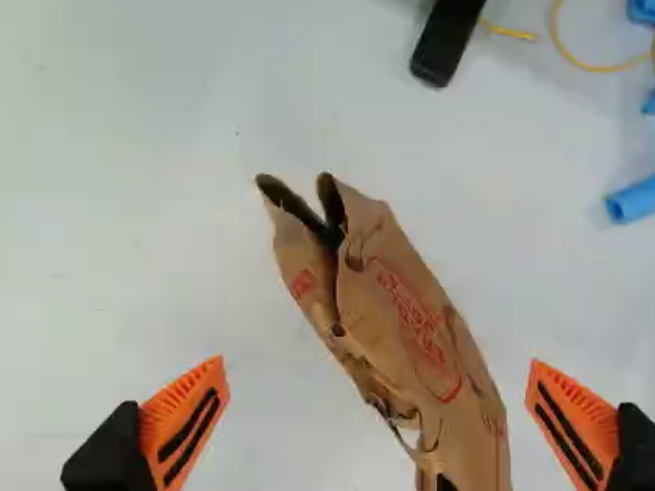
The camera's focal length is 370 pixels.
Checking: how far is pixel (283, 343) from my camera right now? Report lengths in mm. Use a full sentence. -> The camera sees pixel (283, 343) at a depth of 579 mm.
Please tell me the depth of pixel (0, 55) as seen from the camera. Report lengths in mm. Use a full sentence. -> The z-distance from the camera to pixel (0, 55) is 603 mm.
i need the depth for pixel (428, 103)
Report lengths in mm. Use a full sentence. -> The depth of pixel (428, 103) is 598 mm.
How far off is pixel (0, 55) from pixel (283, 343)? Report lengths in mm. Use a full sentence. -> Taking depth into account, pixel (283, 343) and pixel (0, 55) are 566 mm apart.
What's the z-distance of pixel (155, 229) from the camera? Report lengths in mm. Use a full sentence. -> Pixel (155, 229) is at a depth of 589 mm.
